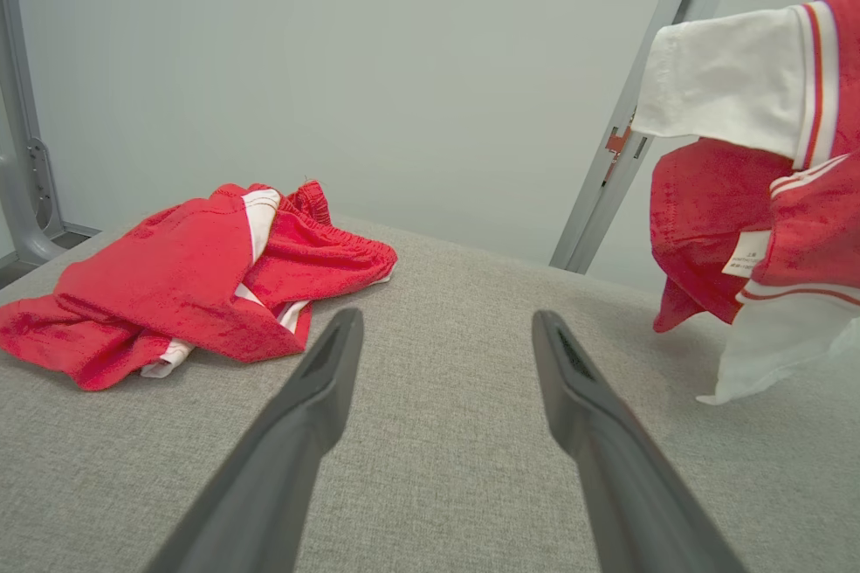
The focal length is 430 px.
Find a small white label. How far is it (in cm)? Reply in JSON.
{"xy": [743, 254], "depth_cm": 25.5}
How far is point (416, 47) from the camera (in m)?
0.63
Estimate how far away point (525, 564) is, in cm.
19.1
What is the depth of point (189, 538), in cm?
5.6
